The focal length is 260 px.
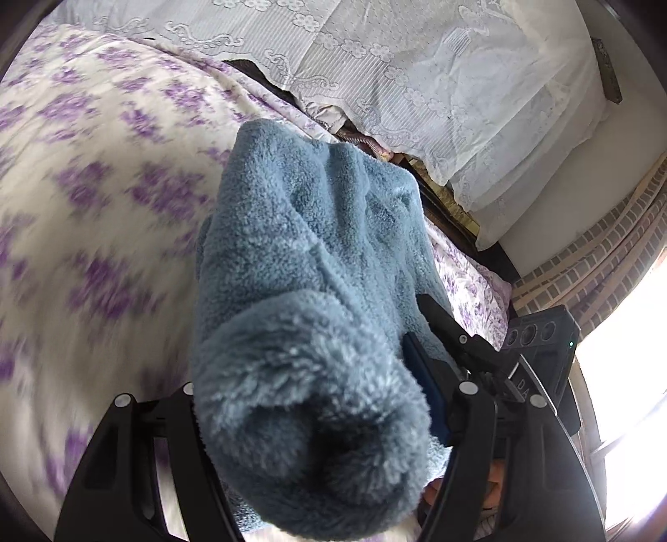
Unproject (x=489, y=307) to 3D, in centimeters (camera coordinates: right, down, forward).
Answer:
(42.7, 9.3, 58.8)

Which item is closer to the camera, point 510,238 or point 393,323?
point 393,323

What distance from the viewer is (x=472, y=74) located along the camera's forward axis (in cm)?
38.6

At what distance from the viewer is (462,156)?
52.6cm

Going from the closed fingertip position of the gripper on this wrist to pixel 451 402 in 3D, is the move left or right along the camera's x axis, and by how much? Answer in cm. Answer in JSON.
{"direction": "right", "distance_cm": 4.0}

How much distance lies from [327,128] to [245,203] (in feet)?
1.670

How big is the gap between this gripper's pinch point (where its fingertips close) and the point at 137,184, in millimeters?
178

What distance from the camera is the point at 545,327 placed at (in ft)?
0.472

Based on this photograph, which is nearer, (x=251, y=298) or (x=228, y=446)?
(x=228, y=446)

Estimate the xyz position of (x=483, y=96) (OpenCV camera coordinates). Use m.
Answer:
(0.367, -0.420, 0.422)

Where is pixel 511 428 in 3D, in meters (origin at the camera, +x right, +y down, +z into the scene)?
(0.065, 0.056, 0.062)

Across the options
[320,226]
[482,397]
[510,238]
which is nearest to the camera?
[482,397]

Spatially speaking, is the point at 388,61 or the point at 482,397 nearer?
the point at 482,397

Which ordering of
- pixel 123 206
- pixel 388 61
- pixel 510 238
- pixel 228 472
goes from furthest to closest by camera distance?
pixel 510 238 → pixel 388 61 → pixel 123 206 → pixel 228 472

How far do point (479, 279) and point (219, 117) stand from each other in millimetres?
637

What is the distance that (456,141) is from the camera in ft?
1.666

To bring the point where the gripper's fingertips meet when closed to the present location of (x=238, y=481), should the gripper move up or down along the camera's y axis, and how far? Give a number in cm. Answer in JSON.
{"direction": "down", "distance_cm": 1.8}

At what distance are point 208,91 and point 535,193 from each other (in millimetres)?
1055

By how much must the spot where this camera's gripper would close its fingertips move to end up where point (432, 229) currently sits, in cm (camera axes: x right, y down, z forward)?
(19.9, -11.8, 33.9)

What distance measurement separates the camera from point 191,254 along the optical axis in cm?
15.6

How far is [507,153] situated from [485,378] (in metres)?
0.743

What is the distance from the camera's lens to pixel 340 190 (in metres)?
0.115

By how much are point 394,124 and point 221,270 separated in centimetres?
55.7

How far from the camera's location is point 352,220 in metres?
0.110

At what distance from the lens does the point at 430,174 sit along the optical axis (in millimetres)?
565

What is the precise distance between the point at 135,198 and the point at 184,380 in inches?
5.13

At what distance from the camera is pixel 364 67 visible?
1.307 ft
